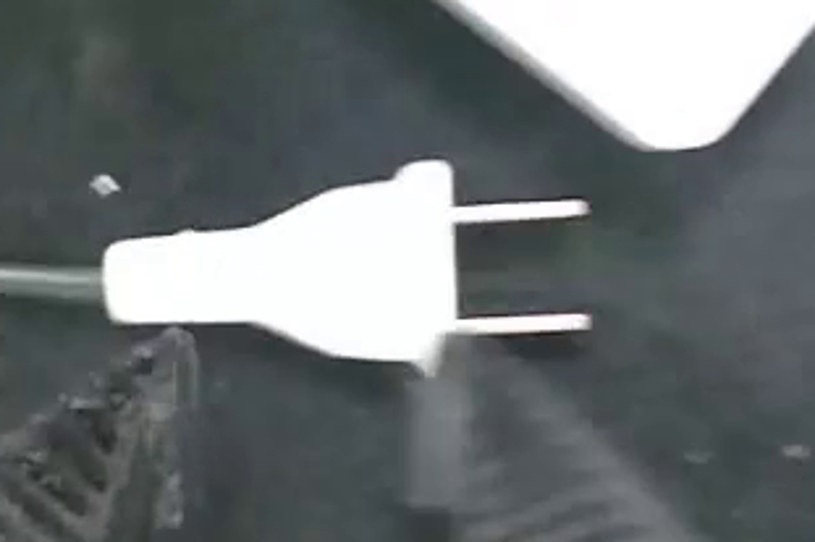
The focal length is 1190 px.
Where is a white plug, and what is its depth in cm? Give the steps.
Pixel: (347, 273)
Edge pixels: (329, 191), (373, 358)
Size in the image = sqrt((373 - 329)^2 + (358 - 191)^2) = 173 px
Real size: about 2.0 cm
Depth = focal length * real size / size in the image = 1190 * 2.0 / 173 = 13.8 cm
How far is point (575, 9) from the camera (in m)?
0.119
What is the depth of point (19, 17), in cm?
14.2
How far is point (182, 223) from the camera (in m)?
0.143
